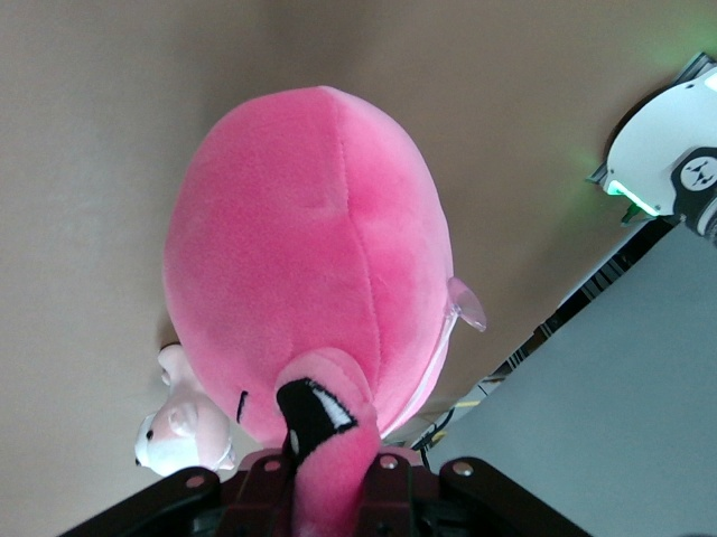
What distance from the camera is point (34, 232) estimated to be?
1.392 ft

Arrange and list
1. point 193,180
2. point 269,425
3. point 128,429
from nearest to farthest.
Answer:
point 269,425
point 193,180
point 128,429

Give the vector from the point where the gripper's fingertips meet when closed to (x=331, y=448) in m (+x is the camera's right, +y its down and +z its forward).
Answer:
(0.002, -0.009, -0.040)

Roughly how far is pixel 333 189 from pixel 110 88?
0.29 metres

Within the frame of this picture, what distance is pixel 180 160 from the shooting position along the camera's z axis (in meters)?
0.41

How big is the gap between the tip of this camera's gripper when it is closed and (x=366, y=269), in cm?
6.2

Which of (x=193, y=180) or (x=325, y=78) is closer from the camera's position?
(x=193, y=180)

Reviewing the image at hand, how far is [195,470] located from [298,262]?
80 millimetres

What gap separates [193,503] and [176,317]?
0.10 m

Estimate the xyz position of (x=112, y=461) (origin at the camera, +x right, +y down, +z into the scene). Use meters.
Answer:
(-0.471, 0.363, 0.814)

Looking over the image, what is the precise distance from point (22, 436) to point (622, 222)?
3.234 feet

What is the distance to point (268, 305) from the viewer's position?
0.16 m

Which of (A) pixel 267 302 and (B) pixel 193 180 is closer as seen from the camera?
(A) pixel 267 302

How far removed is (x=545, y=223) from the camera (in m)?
0.66

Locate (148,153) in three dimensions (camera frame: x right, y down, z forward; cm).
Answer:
(-19.8, -10.8, 40.0)

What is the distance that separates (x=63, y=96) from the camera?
0.35 metres

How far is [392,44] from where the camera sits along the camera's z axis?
1.284 feet

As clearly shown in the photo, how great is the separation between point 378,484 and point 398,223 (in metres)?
0.10

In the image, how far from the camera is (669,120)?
0.52 m

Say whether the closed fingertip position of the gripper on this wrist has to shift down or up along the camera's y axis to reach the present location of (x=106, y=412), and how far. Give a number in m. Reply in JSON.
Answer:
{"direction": "down", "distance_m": 0.168}

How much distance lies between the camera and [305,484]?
121 millimetres

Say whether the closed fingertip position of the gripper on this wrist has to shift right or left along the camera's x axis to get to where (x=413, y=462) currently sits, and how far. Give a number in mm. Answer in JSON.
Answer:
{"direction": "right", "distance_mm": 26}

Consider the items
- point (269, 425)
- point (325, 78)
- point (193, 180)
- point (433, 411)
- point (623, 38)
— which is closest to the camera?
point (269, 425)

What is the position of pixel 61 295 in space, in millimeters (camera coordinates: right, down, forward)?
(-343, 29, 491)

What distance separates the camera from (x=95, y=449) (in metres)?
0.76

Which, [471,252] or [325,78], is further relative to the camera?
[471,252]

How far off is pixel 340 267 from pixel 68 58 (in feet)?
1.03
